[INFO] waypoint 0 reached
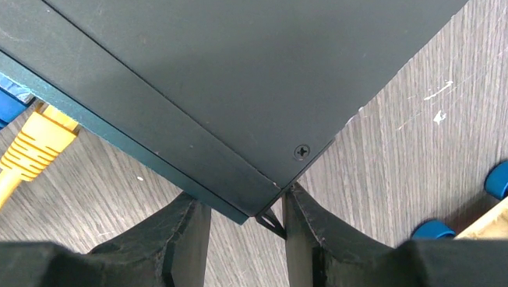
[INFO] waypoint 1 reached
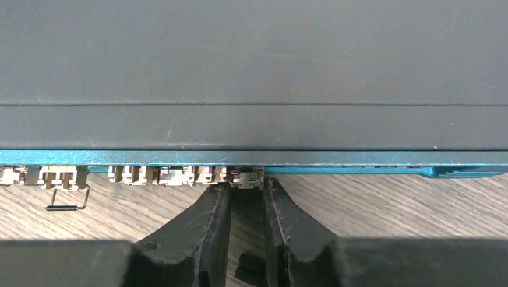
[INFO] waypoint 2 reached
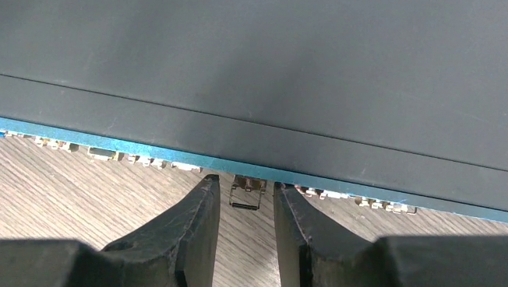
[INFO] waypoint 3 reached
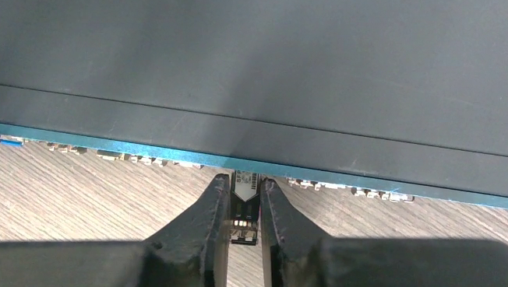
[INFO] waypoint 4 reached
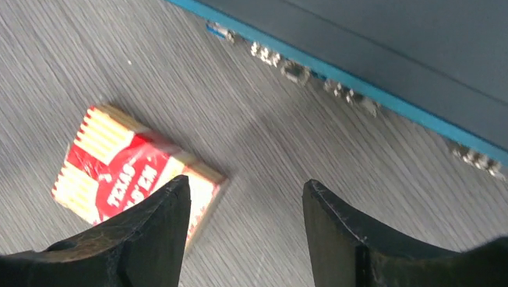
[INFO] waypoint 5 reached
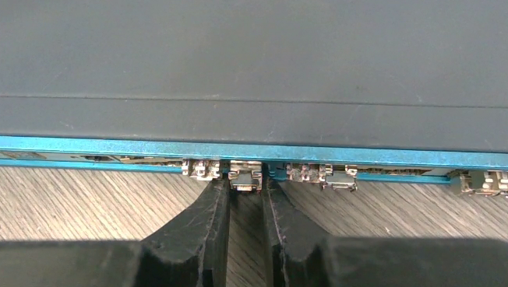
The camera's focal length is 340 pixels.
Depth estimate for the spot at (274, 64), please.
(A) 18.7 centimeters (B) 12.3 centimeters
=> B
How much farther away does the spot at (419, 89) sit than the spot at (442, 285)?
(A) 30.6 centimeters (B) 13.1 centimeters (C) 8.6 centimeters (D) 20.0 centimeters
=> C
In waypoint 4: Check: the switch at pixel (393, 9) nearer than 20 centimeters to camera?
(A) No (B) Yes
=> B
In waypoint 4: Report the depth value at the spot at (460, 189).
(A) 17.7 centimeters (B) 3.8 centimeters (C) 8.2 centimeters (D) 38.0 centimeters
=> A
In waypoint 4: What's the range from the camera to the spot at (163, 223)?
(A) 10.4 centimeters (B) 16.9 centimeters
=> A
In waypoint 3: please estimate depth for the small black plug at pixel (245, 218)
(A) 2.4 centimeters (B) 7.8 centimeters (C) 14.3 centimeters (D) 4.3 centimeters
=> C
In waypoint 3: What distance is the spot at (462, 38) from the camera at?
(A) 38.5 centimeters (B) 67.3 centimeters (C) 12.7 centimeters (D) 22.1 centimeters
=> C
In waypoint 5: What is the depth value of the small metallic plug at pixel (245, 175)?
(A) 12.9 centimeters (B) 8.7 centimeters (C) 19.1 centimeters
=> A
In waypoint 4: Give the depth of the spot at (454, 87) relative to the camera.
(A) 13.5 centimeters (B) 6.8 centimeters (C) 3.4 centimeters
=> A
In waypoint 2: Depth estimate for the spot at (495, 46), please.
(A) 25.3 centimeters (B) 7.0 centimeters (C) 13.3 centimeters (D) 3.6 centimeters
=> C
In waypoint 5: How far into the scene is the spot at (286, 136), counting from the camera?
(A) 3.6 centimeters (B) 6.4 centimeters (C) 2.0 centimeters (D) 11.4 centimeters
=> D
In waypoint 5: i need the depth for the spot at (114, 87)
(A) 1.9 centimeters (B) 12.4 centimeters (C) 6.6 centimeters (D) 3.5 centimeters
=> B
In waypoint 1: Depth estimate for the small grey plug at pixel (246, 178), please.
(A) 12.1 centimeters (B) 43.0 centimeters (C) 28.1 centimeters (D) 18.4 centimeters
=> A
